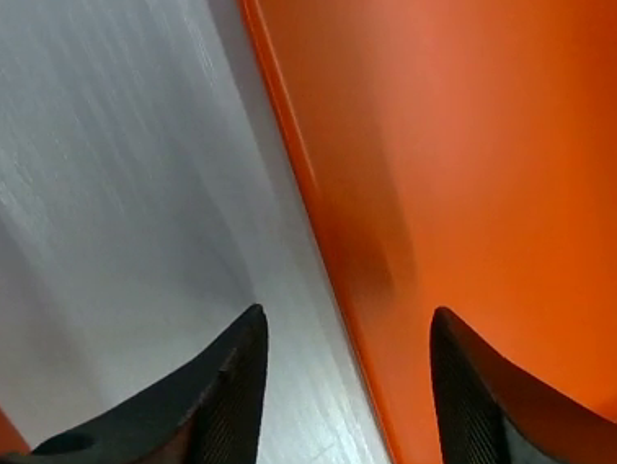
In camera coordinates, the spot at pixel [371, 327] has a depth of 6 in.
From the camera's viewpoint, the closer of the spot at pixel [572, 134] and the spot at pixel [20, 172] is the spot at pixel [20, 172].
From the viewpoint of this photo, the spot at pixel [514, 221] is 6 in away.
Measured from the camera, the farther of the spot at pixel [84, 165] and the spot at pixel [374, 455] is the spot at pixel [374, 455].
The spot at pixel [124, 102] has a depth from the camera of 5 in.
